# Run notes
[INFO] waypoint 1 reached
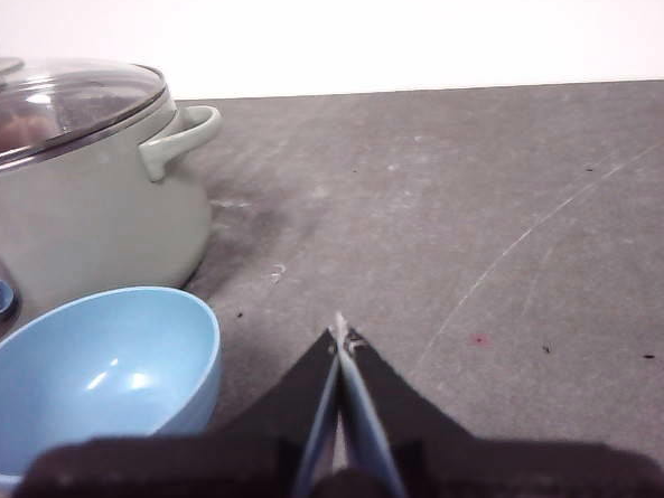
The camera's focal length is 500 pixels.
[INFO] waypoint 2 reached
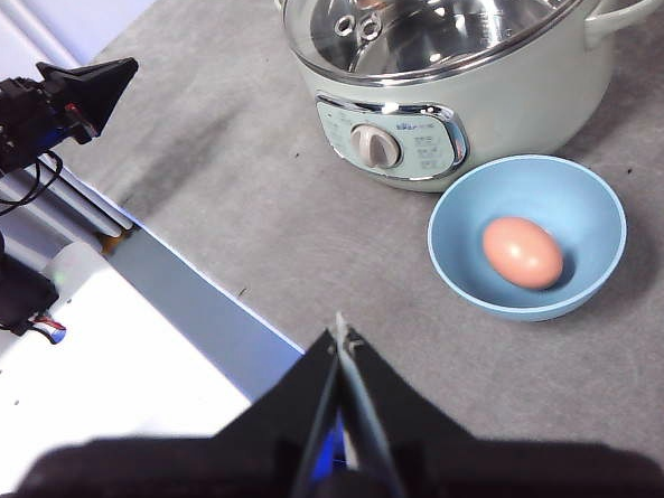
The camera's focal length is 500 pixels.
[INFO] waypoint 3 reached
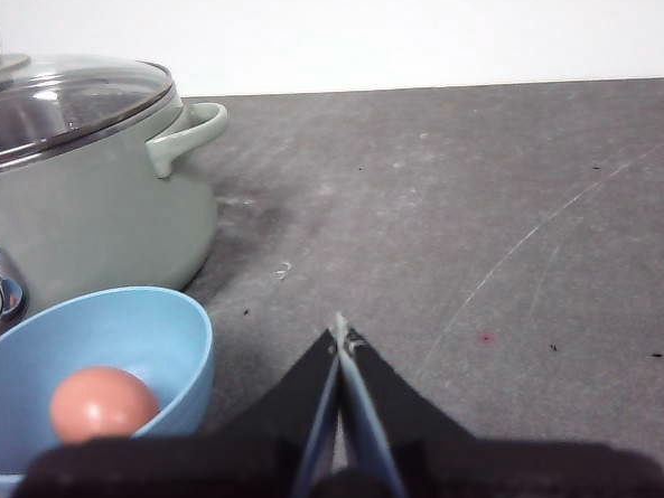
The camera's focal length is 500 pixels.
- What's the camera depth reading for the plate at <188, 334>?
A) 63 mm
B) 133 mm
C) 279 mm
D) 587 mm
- C) 279 mm
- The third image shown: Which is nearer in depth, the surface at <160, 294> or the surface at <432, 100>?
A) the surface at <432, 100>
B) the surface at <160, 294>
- B) the surface at <160, 294>
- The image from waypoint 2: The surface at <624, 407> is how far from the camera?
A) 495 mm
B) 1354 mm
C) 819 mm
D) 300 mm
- D) 300 mm
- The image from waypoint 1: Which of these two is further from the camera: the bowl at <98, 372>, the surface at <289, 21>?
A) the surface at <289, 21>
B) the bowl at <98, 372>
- A) the surface at <289, 21>
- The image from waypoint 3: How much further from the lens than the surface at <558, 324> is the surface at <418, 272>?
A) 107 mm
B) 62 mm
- B) 62 mm
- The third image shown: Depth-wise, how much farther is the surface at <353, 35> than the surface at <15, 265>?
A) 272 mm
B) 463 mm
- B) 463 mm
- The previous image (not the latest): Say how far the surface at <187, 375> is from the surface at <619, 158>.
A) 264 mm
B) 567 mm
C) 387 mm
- C) 387 mm
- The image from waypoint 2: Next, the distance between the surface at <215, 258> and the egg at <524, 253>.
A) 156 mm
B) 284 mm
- B) 284 mm
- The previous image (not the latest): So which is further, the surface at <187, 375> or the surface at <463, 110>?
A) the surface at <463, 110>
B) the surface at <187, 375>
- B) the surface at <187, 375>
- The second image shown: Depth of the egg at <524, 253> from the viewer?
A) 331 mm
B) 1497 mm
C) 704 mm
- A) 331 mm
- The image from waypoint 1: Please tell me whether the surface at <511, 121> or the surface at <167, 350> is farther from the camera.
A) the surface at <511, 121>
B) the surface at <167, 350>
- A) the surface at <511, 121>
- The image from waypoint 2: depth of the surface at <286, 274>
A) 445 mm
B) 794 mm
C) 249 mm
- A) 445 mm
